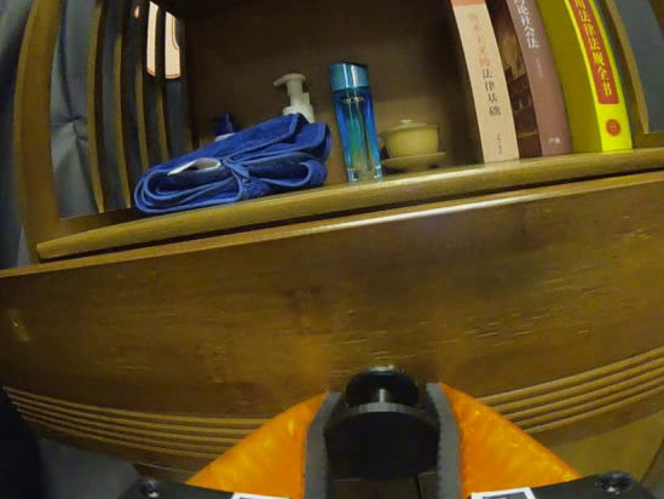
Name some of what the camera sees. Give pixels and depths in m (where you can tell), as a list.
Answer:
- folded blue towel [234, 165]: 0.371 m
- white pump bottle [294, 96]: 0.596 m
- saucer [416, 164]
- tall blue bottle [353, 120]: 0.569 m
- drawer [393, 292]
- countertop [369, 201]: 0.244 m

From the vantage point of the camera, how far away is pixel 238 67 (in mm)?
627

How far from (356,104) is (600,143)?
0.355m

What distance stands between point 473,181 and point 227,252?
0.154 metres

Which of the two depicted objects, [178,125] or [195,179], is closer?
[195,179]

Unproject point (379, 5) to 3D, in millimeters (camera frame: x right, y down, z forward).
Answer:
(68, -490, 568)

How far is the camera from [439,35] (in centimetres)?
56.9

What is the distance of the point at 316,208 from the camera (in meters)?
0.249

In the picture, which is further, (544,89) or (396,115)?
(396,115)

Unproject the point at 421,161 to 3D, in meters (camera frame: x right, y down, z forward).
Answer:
(0.127, -0.145, 0.546)

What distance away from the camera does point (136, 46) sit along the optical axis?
0.460 m

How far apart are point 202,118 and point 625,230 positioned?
68.1 centimetres

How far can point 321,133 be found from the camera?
1.450 ft

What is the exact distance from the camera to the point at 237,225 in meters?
0.259

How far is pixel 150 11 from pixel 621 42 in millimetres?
671

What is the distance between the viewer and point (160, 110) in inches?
21.32

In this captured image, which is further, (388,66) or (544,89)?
(388,66)

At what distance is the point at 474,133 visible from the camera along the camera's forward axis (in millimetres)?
472
